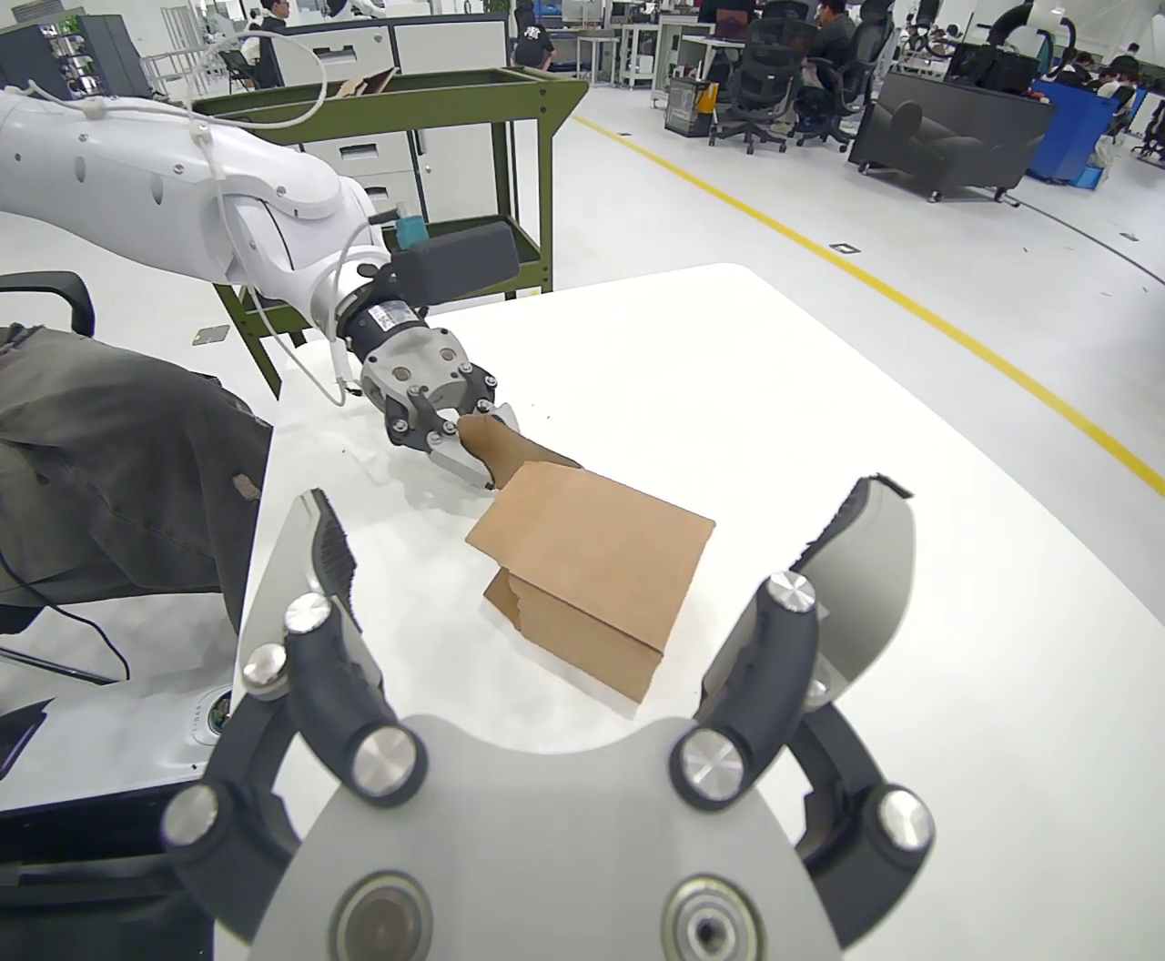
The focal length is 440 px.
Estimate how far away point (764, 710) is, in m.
0.065
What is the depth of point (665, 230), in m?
2.329
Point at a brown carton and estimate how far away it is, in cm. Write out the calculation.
Pixel: (596, 559)
Endpoints: (473, 528), (677, 612)
Apparent size = √((677 − 473)² + (612 − 528)²) = 221 px
True size ≈ 11.3 cm
Distance from the camera = focal length × true size / apparent size = 440 × 11.3 / 221 = 22.5 cm
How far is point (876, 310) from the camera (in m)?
1.745
